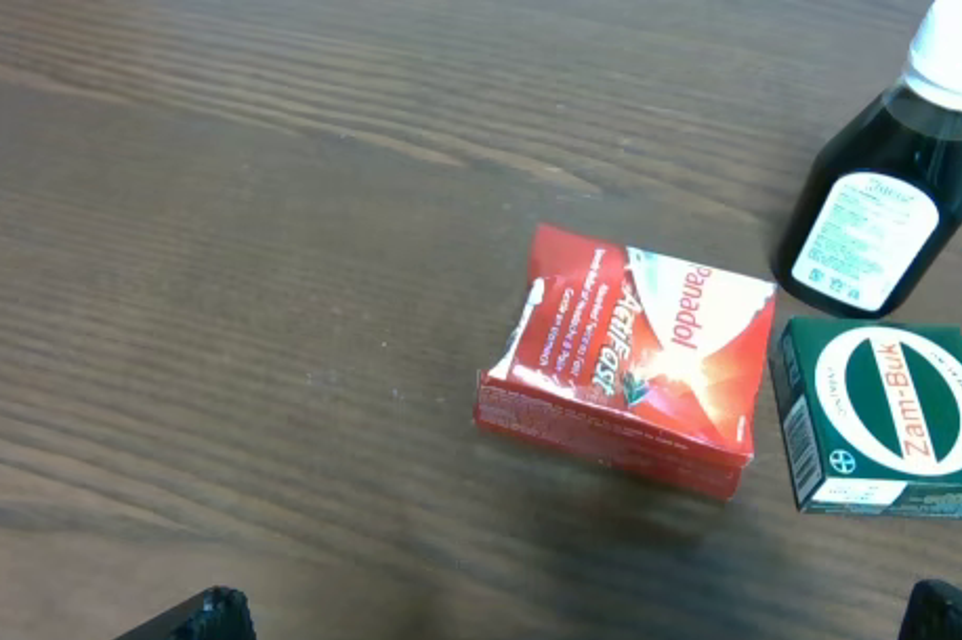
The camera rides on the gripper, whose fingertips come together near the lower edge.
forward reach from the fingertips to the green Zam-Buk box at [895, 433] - 11.1 cm
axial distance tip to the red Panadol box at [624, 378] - 11.5 cm
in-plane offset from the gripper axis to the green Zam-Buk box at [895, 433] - 10.4 cm to the right, 3.6 cm down
